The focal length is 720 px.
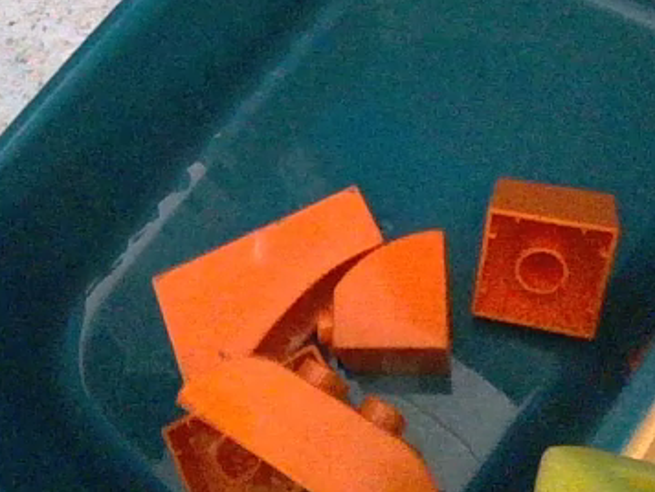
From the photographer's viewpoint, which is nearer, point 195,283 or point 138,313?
point 195,283

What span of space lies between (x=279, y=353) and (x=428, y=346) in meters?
0.039

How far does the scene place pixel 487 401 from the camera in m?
0.204

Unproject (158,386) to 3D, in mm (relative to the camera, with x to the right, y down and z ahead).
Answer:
(-53, 44, 222)

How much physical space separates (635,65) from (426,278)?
0.350 ft

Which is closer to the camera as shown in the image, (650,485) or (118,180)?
(650,485)

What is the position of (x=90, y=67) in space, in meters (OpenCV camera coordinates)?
(-0.067, -0.051, 0.196)

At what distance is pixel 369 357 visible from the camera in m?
0.192

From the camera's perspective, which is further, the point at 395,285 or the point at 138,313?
the point at 138,313

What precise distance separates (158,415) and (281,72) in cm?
12.6

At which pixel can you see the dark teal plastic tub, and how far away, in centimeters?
(10, 228), 19.8 centimeters

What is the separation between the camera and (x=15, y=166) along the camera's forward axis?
0.627ft

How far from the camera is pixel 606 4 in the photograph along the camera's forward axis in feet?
0.790

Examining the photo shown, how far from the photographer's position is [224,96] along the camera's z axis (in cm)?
24.8

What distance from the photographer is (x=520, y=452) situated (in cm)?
19.3

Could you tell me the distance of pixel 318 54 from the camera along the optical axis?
257 millimetres

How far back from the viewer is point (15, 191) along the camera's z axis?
19.5cm

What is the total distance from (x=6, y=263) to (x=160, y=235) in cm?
5.4
